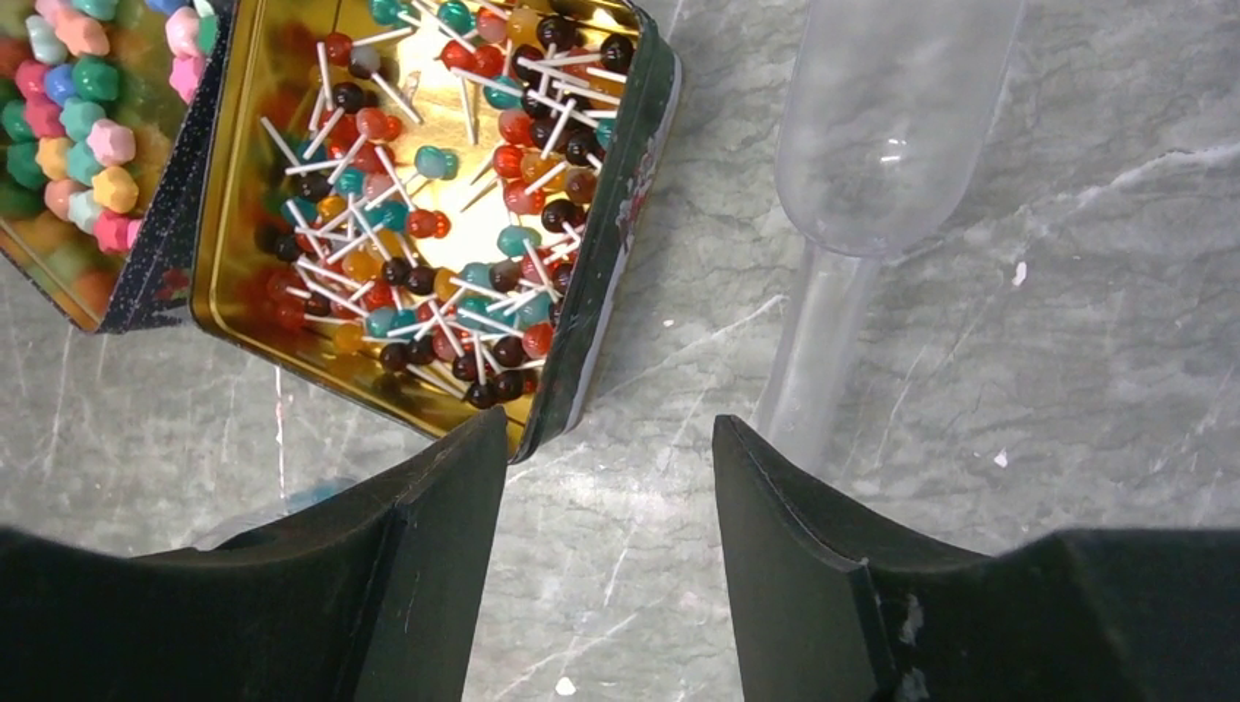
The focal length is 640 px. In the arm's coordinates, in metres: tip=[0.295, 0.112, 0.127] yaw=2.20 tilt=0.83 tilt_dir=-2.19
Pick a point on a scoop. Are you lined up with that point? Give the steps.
Scoop: at (901, 62)
Where the gripper would land if it went straight down: (715, 367)
Offset right in the picture: about 0.067 m
Offset up in the picture: about 0.113 m
Picture right, in the arm's axes = (cos(yaw), sin(yaw)) = (cos(2.20), sin(2.20)) = (-0.589, 0.808)
Picture up, in the arm's axes = (-sin(yaw), cos(yaw)) = (-0.808, -0.589)
Move = offset right * picture right + offset up * picture up = 0.067 * (-0.589, 0.808) + 0.113 * (-0.808, -0.589) = (-0.131, -0.012) m
Target = tip + move = (0.295, 0.112) + (-0.131, -0.012) = (0.164, 0.100) m
Distance to move = sqrt((-0.131)^2 + (-0.012)^2) = 0.132 m
Lined up (within 0.02 m)? 0.132 >= 0.02, so no
